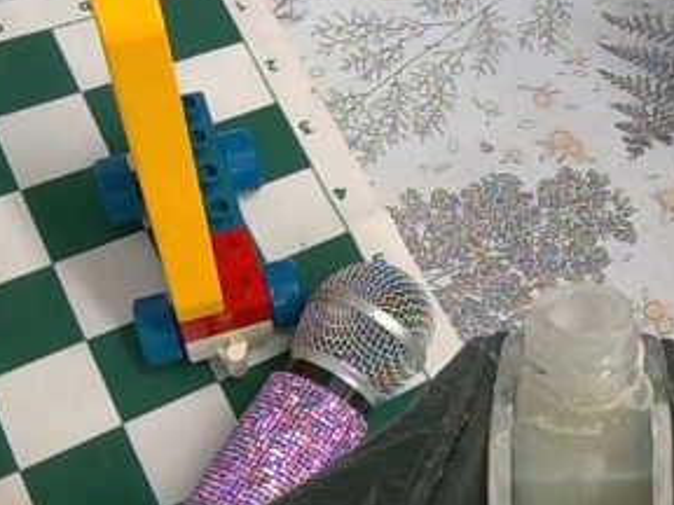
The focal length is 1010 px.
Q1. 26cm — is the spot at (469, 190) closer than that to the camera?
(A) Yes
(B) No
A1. (B)

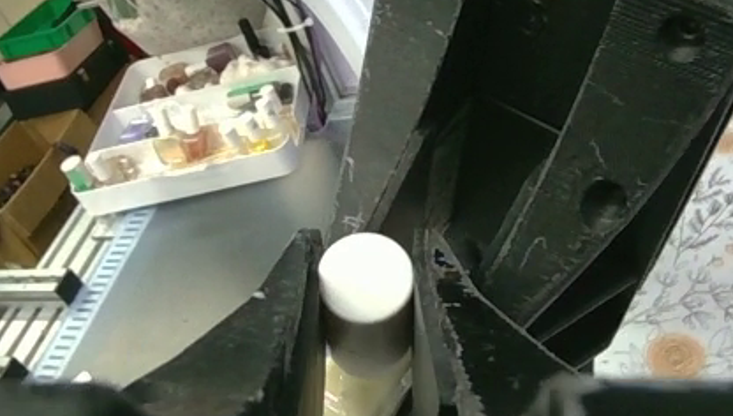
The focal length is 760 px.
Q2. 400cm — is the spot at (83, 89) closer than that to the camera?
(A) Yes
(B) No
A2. (A)

